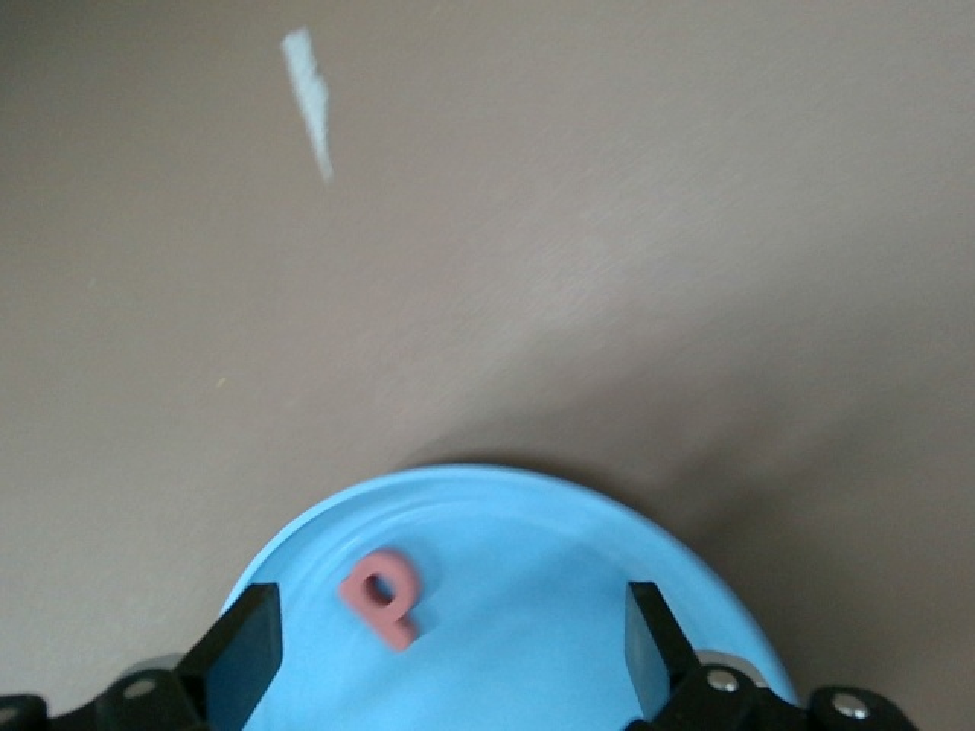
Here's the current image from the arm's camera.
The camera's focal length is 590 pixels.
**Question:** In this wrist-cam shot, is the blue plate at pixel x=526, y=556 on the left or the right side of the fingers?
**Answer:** right

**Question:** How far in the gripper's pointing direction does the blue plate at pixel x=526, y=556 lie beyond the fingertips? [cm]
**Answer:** 3.0 cm

